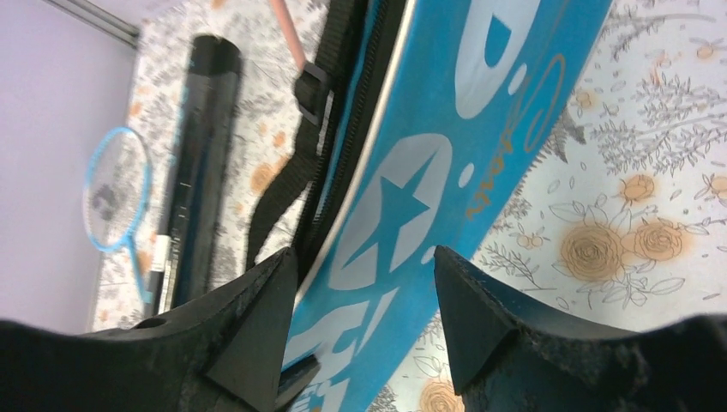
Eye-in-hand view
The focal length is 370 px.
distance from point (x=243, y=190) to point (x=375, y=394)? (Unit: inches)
11.8
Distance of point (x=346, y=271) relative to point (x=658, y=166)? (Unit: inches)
9.6
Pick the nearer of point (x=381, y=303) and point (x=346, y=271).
point (x=346, y=271)
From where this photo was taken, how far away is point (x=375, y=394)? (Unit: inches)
12.7
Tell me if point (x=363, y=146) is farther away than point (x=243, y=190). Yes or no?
no
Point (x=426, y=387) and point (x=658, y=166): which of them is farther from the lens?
point (x=426, y=387)
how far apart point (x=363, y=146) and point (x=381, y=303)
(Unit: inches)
5.1
